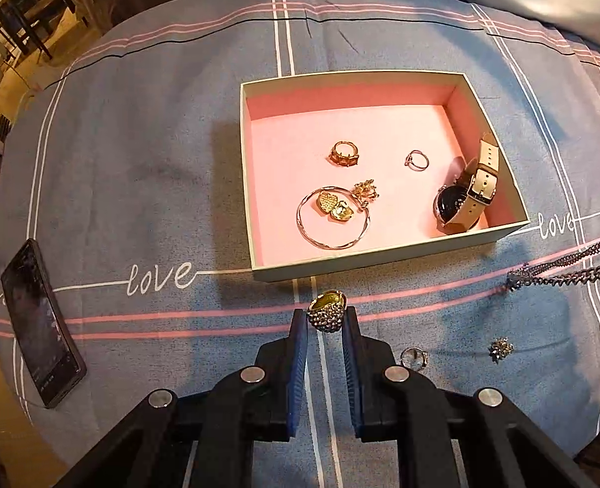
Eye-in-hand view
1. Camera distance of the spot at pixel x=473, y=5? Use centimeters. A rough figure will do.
31cm
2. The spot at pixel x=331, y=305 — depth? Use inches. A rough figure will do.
5in
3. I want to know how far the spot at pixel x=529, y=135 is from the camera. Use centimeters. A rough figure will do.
25cm
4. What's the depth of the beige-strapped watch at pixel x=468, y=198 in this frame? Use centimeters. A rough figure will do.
19cm
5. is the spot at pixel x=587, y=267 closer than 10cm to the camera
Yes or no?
no
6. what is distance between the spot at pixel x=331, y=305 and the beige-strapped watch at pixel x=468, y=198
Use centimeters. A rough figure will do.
13cm
